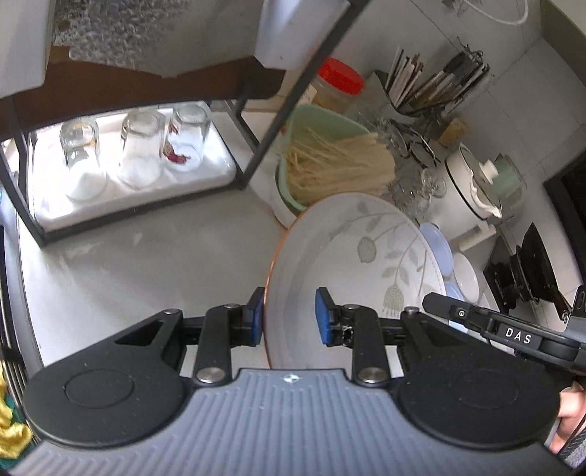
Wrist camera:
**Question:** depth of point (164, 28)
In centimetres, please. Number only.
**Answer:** 13.0

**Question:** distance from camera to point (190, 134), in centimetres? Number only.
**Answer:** 30.6

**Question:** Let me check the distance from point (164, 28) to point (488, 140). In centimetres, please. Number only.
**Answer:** 130.3

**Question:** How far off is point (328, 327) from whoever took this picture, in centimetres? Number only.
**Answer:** 10.8

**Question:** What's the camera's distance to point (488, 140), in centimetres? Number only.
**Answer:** 96.4

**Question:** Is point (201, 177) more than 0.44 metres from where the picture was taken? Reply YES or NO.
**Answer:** NO

